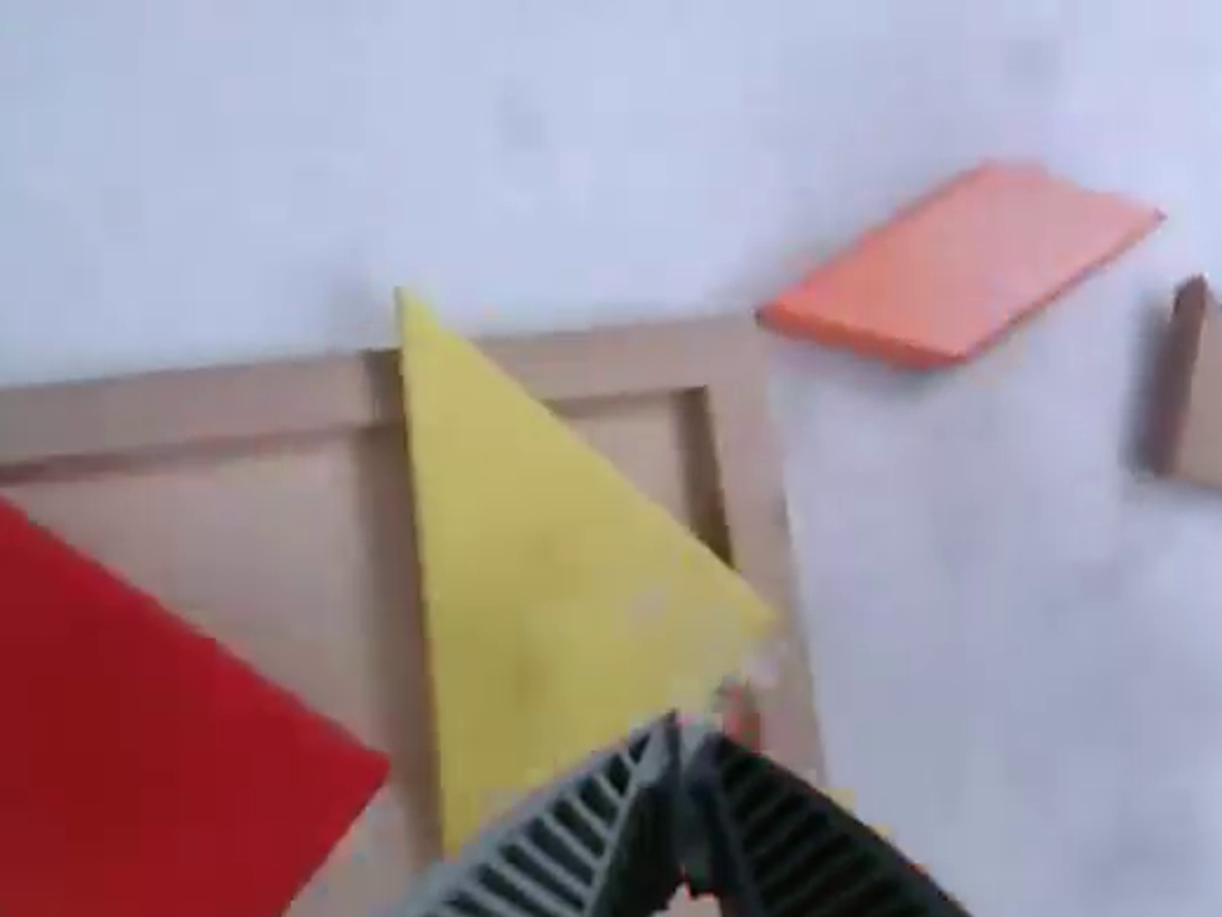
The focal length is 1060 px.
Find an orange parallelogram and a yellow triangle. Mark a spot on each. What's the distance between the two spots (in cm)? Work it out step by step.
Orange parallelogram: pixel (965, 261), depth ≈ 17.1 cm
Yellow triangle: pixel (542, 599), depth ≈ 15.3 cm
Gap in the image plane ≈ 8.4 cm
Depth gap = 17.1 - 15.3 = 1.8 cm
Total distance = √(gap in the image plane² + depth gap²) = √(8.4² + 1.8²) = 8.6 cm
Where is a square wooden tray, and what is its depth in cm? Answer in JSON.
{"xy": [205, 406], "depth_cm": 14.3}
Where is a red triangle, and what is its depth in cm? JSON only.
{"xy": [132, 800], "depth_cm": 14.0}
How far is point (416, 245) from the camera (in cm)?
15.9
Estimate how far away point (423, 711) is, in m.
0.15
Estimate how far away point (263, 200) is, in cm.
15.4
